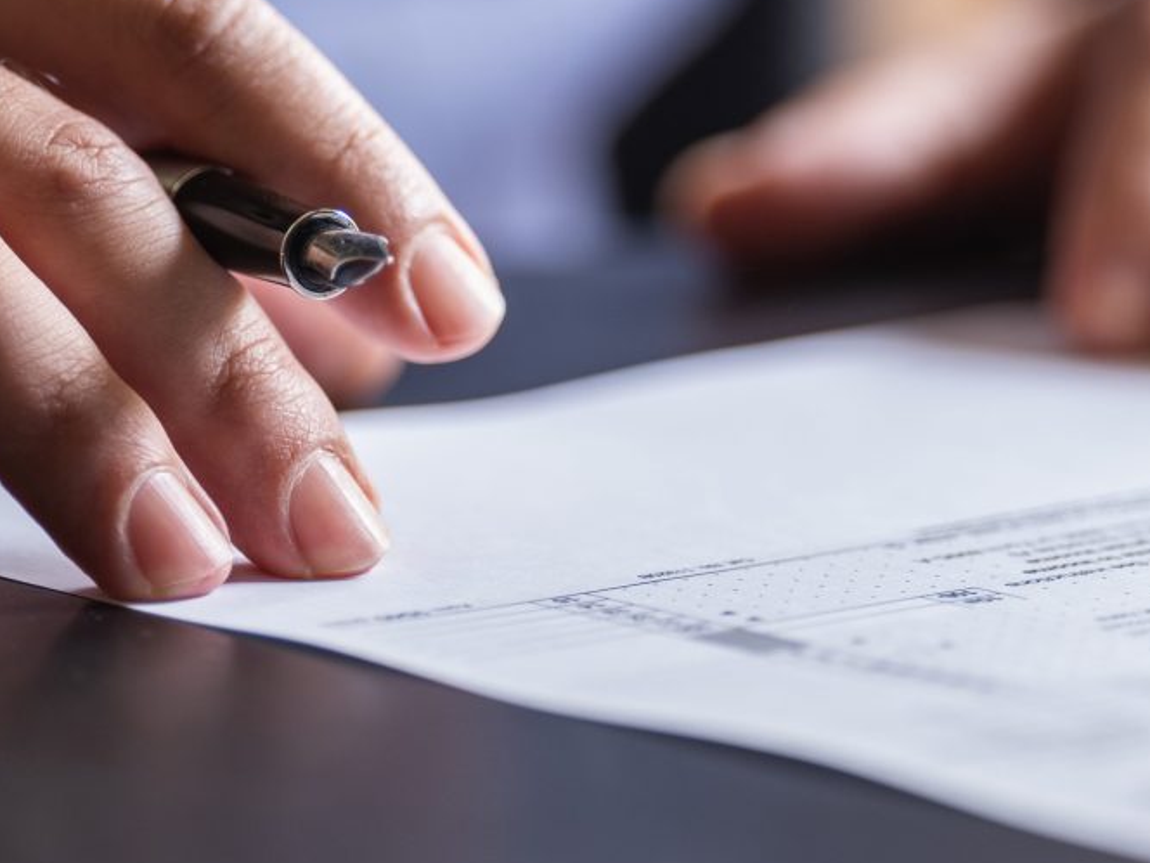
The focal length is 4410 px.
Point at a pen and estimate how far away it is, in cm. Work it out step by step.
Pixel: (269, 229)
Opposite edges: (153, 172), (373, 276)
Size in the image = sqrt((373 - 153)^2 + (276 - 172)^2) = 243 px
Actual size: about 3.2 cm
Distance from the camera = focal length * actual size / size in the image = 4410 * 3.2 / 243 = 58.1 cm
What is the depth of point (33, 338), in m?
0.57
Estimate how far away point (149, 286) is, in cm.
58.1
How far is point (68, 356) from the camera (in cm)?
57.2
